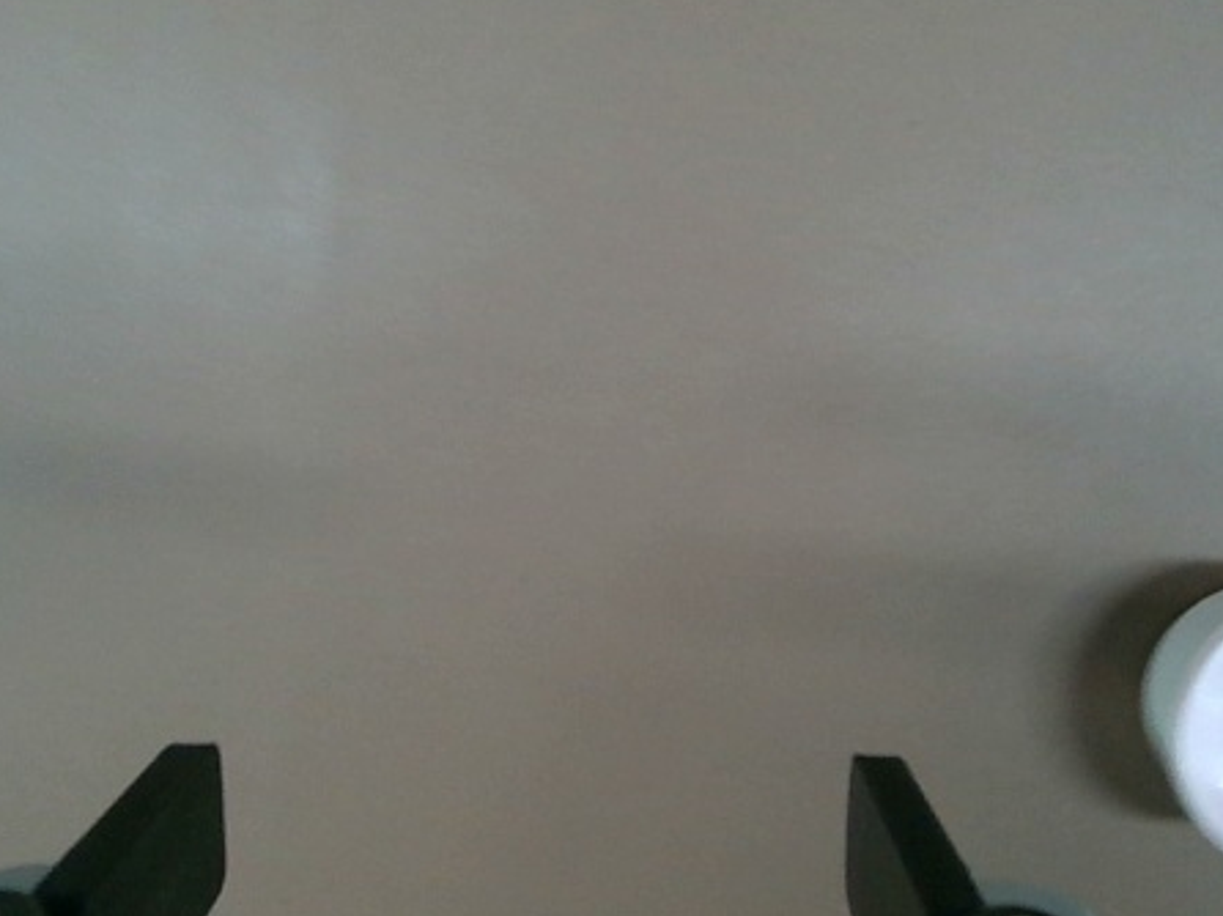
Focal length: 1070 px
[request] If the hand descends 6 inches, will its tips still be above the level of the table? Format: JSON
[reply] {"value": true}
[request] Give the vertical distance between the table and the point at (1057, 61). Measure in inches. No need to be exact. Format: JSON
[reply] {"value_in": 0}
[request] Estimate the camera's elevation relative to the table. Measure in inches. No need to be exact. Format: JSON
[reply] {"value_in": 18}
